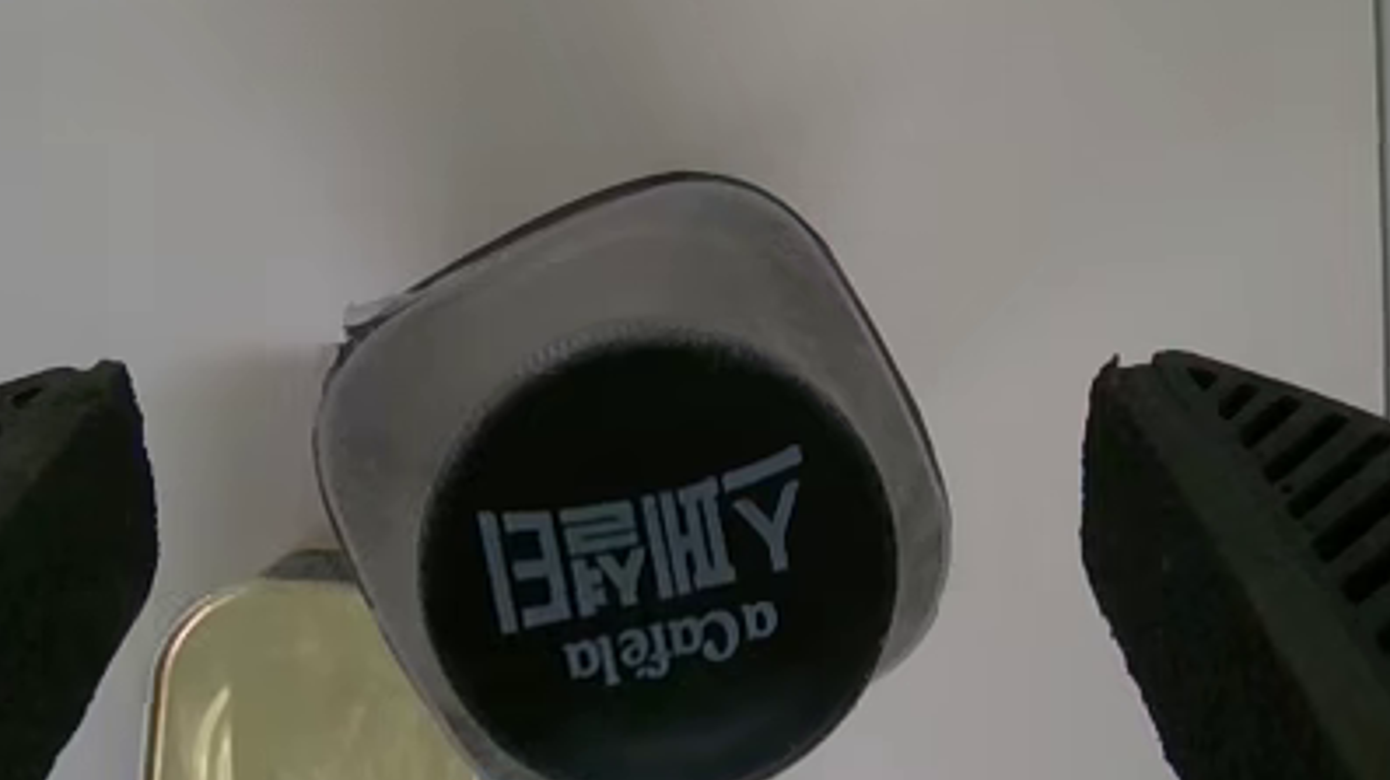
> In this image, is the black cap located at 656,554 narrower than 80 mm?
yes
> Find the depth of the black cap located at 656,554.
The camera is 11.1 cm from the black cap located at 656,554.
